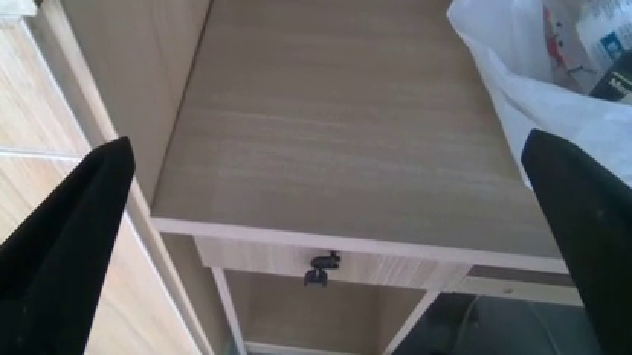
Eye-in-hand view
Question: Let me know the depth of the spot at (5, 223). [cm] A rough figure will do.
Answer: About 44 centimetres.

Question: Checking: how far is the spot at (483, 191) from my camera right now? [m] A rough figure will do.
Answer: About 0.49 metres.

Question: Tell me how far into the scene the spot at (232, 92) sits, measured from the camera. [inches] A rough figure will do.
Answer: About 21 inches.

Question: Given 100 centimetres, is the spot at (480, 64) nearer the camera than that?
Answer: Yes.

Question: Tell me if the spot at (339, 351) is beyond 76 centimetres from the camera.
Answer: Yes.

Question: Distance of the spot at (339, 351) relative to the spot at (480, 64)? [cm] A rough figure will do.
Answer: About 64 centimetres.

